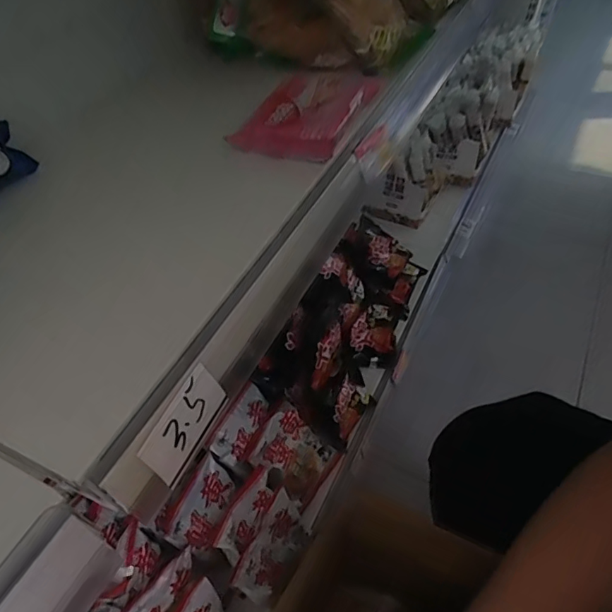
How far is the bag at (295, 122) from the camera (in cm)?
49.4
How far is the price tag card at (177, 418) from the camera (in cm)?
31.6
